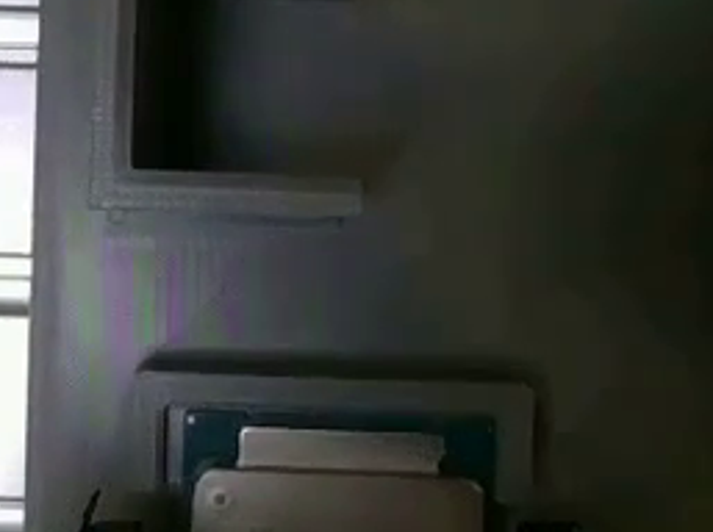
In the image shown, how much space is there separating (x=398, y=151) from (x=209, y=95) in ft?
0.099

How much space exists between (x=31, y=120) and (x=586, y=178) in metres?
0.087

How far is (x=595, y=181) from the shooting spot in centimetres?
17.2

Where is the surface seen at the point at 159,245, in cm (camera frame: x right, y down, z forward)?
(-3.0, -0.3, 16.6)

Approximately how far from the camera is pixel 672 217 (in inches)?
6.82

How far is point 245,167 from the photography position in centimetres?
16.7

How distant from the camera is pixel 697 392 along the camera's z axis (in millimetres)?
176

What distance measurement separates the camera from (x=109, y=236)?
0.541ft

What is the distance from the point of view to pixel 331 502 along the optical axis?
157mm

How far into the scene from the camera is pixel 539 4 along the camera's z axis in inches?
6.71

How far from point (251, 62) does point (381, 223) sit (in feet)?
0.104

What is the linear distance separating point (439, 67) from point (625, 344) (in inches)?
2.02

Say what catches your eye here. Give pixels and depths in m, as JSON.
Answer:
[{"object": "grey plastic tray", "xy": [633, 236], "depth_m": 0.173}]

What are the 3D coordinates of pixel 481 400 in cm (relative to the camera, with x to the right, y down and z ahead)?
(1.8, 1.9, 16.1)

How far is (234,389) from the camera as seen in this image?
15.8cm
